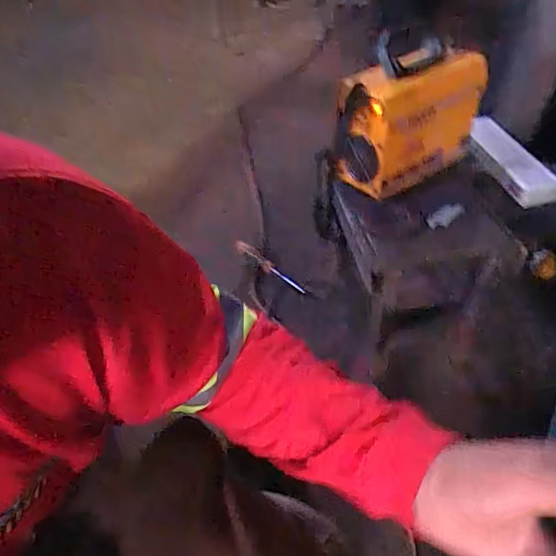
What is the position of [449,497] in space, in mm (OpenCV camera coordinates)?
(91, 117, 248)

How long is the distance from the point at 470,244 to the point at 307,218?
14.78 inches

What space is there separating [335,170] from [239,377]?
0.644 metres

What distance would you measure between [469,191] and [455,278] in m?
0.247

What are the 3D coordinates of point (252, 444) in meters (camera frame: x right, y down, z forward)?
(-0.020, 0.126, 0.360)

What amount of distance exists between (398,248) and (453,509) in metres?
0.728

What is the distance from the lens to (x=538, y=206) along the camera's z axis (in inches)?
39.41

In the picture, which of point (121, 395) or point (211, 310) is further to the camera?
point (211, 310)

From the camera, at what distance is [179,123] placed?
3.668 feet

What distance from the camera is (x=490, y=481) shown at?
9.22 inches

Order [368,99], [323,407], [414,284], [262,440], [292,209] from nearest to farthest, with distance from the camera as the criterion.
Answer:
[323,407]
[262,440]
[368,99]
[414,284]
[292,209]

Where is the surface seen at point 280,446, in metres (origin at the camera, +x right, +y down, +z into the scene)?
(0.002, 0.122, 0.343)

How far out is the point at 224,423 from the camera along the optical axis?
1.237 ft

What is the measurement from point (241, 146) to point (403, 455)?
933 millimetres

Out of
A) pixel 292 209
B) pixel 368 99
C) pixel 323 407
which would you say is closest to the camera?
pixel 323 407

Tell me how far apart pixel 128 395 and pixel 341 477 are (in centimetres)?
14.2

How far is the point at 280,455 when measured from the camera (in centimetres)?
34.4

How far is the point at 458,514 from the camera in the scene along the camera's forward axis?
24.8 cm

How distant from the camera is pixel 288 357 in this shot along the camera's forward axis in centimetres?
34.9

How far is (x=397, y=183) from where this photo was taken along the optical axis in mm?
866

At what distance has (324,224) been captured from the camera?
107.8 cm

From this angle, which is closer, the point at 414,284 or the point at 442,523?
the point at 442,523

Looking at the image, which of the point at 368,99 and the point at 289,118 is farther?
the point at 289,118
